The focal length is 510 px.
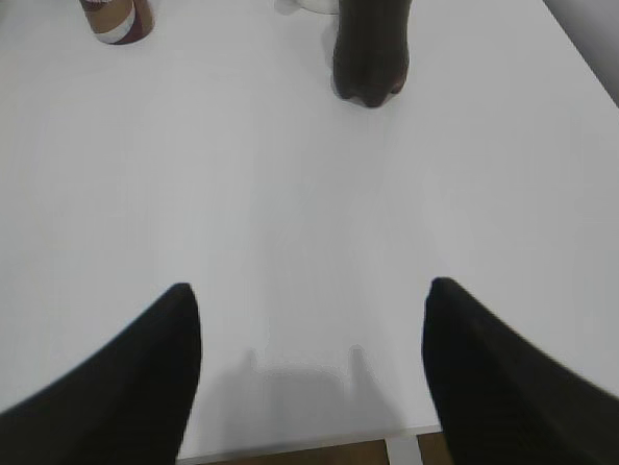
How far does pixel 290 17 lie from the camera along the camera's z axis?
46.5cm

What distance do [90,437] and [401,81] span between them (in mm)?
369

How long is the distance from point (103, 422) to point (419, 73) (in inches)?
15.61

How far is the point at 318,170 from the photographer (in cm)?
36.2

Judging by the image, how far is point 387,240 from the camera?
1.074 ft

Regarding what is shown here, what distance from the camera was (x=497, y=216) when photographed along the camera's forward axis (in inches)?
13.16

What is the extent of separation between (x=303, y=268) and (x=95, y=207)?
15.0cm

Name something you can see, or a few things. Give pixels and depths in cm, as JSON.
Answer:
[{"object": "dark soda bottle", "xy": [371, 46], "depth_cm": 35.5}]

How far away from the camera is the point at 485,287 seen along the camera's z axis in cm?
30.6

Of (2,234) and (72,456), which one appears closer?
(72,456)

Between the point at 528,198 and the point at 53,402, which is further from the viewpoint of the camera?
the point at 528,198

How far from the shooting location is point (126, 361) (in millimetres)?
86

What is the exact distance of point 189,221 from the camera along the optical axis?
0.34 metres

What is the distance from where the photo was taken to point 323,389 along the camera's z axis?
10.92 inches

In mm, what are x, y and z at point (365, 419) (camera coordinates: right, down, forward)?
(29, 96, 268)

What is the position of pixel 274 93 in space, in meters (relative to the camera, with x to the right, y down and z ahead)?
(-0.028, -0.112, 0.409)

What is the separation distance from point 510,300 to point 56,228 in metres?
0.29
